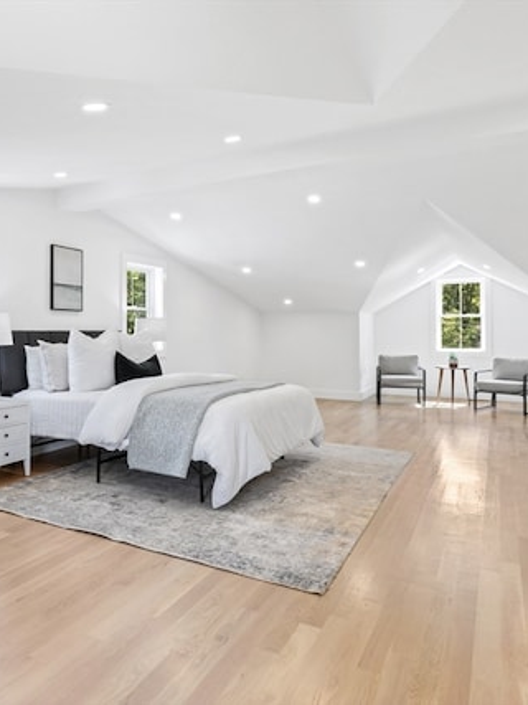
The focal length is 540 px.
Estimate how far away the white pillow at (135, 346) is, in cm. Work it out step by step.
Edges: (118, 348), (155, 349)
Real span: about 36.1 cm
Apparent span = sqrt((155 - 118)^2 + (349 - 348)^2) = 37 px
Distance = focal length * real span / apparent span = 540 * 36.1 / 37 = 526.9 cm
